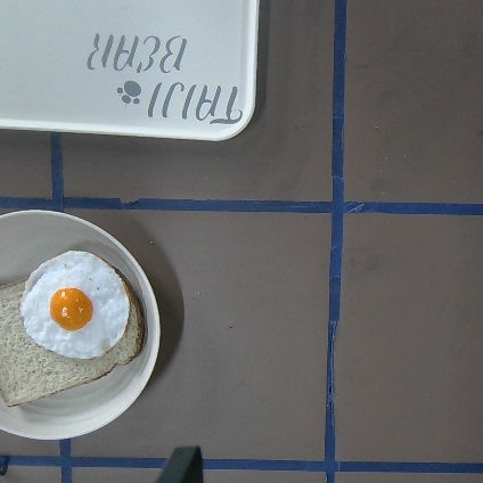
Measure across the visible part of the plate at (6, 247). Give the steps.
Actual size ≈ 19.5 cm
Edge pixels: (56, 213), (56, 439)
Size in the image = 439 - 213 = 226 px
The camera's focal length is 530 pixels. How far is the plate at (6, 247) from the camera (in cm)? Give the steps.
Distance = focal length × actual size / size in the image = 530 × 19.5 / 226 = 45.7 cm
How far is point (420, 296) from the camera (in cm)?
47.4
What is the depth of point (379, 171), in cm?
46.2
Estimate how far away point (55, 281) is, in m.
0.443
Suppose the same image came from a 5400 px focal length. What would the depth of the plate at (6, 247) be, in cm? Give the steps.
Distance = focal length × actual size / size in the image = 5400 × 19.5 / 226 = 465.9 cm
